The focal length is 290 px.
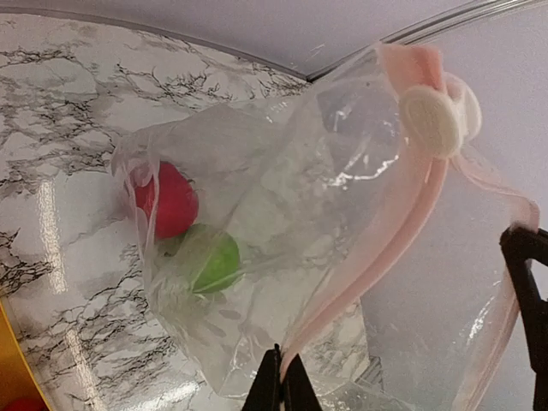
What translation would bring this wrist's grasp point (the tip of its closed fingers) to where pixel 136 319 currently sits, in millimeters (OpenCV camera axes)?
(-160, 68, 187)

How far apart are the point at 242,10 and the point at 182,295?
437 mm

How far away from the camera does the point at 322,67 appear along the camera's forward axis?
2.048 ft

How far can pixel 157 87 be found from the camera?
351 mm

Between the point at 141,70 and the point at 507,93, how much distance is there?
24.94 inches

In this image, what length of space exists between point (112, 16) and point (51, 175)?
0.25 m

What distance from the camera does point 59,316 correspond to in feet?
0.72

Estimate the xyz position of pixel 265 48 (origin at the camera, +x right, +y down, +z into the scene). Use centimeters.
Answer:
(-2.8, -32.3, 51.2)

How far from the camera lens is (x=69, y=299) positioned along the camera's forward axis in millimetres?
231

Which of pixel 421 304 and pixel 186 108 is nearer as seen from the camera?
pixel 186 108

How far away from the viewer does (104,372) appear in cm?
23.7

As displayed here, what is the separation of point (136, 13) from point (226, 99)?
0.677 feet

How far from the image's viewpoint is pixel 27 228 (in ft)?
0.69

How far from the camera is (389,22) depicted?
47.4 cm

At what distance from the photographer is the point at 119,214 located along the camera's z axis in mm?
291

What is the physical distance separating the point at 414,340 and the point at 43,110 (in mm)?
816

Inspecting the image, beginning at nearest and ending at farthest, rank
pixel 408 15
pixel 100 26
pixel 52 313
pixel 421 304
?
pixel 52 313 < pixel 100 26 < pixel 408 15 < pixel 421 304

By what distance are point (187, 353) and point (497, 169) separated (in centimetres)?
60.0

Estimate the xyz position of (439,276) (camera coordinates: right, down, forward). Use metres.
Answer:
(0.354, 0.143, 0.561)

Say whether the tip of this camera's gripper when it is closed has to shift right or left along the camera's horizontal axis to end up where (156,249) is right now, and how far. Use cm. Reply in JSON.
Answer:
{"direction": "left", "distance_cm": 14.5}

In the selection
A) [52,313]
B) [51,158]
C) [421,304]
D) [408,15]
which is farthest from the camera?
[421,304]

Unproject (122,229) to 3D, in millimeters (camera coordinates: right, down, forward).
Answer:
(-175, 21, 290)

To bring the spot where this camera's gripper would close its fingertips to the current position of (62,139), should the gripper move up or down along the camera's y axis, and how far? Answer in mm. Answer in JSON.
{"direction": "up", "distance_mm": 132}

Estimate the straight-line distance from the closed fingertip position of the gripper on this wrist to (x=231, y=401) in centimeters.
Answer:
33.0

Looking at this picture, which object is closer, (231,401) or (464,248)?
(231,401)

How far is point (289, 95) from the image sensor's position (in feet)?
1.88

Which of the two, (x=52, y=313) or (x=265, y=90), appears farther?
(x=265, y=90)
